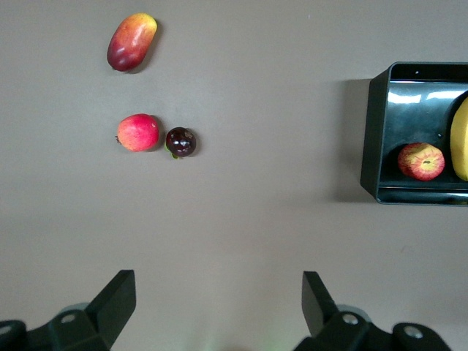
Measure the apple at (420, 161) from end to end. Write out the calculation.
Actual span ~ 6.9 cm
Opposite edges: (415, 179), (427, 143)
Span in pixels = sqrt((427 - 415)**2 + (179 - 143)**2) = 38 px
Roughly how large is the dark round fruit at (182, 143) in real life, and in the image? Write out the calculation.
Actual span ~ 6.1 cm
Opposite edges: (170, 131), (192, 153)
Span in pixels = sqrt((192 - 170)**2 + (153 - 131)**2) = 31 px
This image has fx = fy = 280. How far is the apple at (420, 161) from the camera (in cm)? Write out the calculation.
Depth = focal length * actual span / span in pixels = 280 * 6.9 / 38 = 50.8 cm
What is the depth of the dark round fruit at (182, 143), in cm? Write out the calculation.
Depth = focal length * actual span / span in pixels = 280 * 6.1 / 31 = 55.1 cm
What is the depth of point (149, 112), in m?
0.599
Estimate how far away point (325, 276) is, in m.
0.643
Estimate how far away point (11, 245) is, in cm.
67.6
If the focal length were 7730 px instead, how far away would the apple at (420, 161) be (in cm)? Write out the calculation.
Depth = focal length * actual span / span in pixels = 7730 * 6.9 / 38 = 1403.6 cm
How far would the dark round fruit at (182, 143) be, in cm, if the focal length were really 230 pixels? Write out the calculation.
Depth = focal length * actual span / span in pixels = 230 * 6.1 / 31 = 45.3 cm
